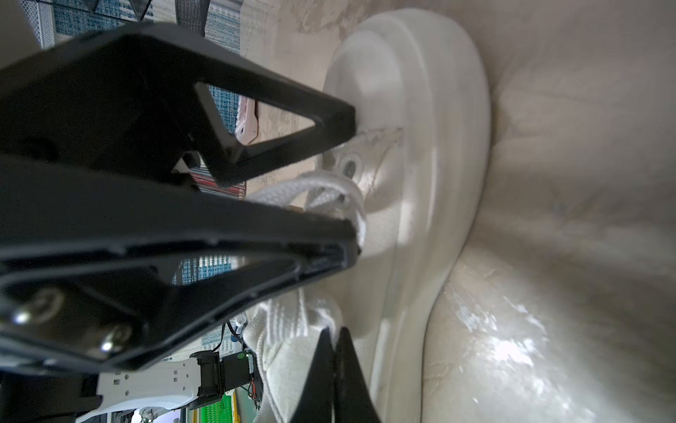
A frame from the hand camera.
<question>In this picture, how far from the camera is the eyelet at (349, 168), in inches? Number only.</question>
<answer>3.9</answer>
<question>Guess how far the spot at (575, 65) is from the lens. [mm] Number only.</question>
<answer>78</answer>
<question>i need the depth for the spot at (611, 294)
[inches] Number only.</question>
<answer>2.9</answer>
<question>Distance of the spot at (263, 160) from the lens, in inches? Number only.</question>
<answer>4.4</answer>
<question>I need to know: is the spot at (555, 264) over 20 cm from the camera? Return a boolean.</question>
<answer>false</answer>
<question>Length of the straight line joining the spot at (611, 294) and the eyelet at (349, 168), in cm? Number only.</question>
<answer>9.3</answer>
